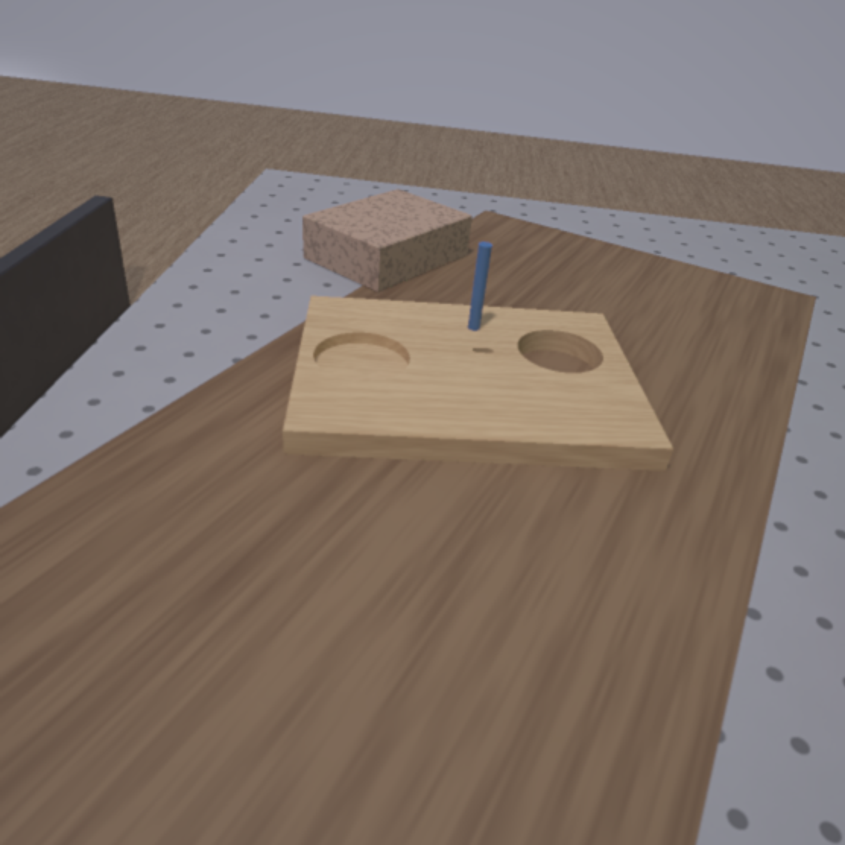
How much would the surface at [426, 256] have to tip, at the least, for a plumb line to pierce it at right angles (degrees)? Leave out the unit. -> 90
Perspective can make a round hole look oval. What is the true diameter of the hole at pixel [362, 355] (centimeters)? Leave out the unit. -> 4
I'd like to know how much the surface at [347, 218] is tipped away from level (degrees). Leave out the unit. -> 0
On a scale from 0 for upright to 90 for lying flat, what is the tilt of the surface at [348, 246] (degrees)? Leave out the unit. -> 0
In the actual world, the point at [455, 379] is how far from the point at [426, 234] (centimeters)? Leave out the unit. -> 14
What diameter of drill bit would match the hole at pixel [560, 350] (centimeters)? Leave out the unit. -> 4
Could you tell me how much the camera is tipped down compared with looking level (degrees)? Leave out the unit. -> 35
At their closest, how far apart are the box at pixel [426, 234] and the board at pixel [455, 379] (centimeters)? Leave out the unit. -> 3
